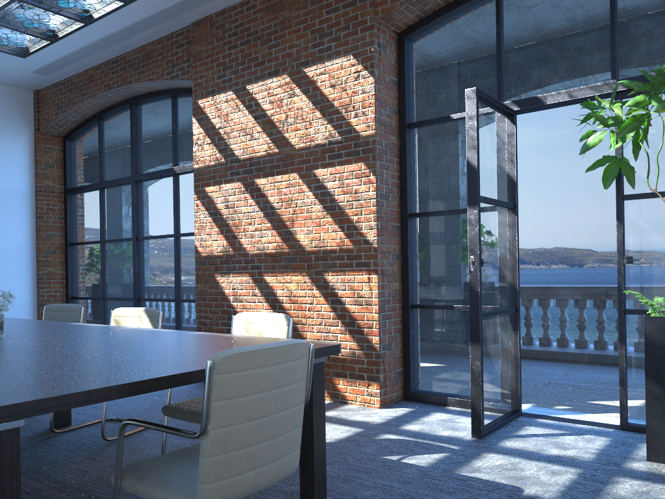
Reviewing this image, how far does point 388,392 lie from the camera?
5059 millimetres

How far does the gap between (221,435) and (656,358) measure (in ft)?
9.08

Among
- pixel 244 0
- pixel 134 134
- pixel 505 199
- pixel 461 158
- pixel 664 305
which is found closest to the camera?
pixel 664 305

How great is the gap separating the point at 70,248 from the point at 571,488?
8063mm

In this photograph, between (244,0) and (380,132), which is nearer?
(380,132)

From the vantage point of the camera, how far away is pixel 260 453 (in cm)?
213

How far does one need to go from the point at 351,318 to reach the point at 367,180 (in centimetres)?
123

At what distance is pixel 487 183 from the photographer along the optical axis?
4245mm

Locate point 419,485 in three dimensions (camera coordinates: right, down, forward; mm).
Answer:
(478, 1175, 3172)

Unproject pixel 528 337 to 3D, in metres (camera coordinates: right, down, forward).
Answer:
(2.74, 0.91, 8.01)

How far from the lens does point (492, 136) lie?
14.2ft

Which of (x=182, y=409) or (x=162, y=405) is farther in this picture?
(x=162, y=405)

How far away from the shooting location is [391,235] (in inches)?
202

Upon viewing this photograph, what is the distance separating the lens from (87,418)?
4799 mm

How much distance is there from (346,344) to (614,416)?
225 cm

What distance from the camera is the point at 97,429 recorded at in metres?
4.47

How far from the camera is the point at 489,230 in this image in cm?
427

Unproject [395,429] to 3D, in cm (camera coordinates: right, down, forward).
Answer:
(47, 117, 430)

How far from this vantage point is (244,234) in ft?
19.5

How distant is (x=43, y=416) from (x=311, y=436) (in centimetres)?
309

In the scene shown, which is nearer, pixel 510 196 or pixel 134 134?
pixel 510 196

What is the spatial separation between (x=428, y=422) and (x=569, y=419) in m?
1.10

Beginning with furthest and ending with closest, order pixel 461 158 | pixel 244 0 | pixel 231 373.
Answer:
pixel 244 0
pixel 461 158
pixel 231 373
